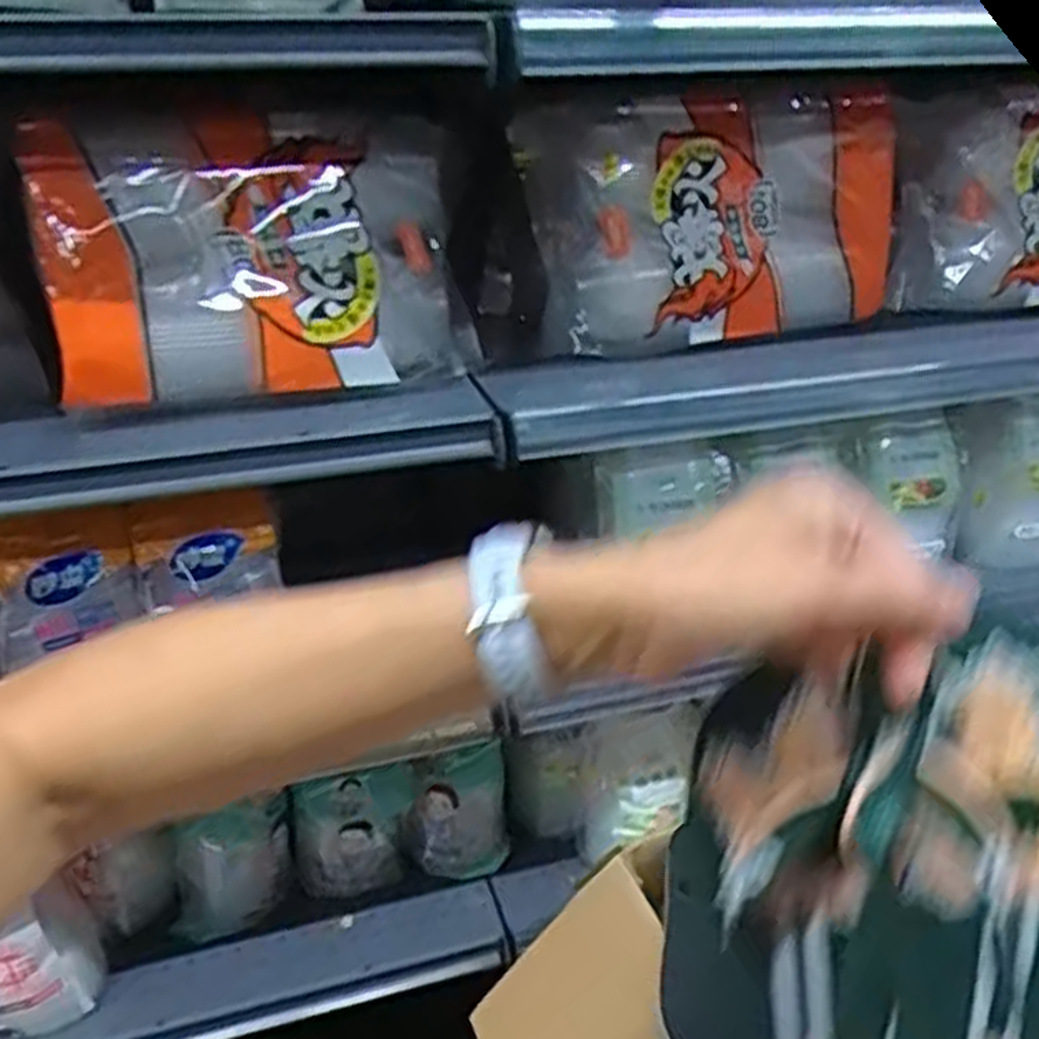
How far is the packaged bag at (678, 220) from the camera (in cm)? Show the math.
Edges: (529, 220), (893, 220)
Real span ≈ 33.1 cm
Span in pixels = 893 - 529 = 364 px
Focal length ≈ 970 px
Depth = focal length × real span / span in pixels = 970 × 33.1 / 364 = 88.2 cm
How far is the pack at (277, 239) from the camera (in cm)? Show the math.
Edges: (35, 257), (445, 257)
Real span ≈ 31.9 cm
Span in pixels = 445 - 35 = 410 px
Depth = focal length × real span / span in pixels = 970 × 31.9 / 410 = 75.5 cm
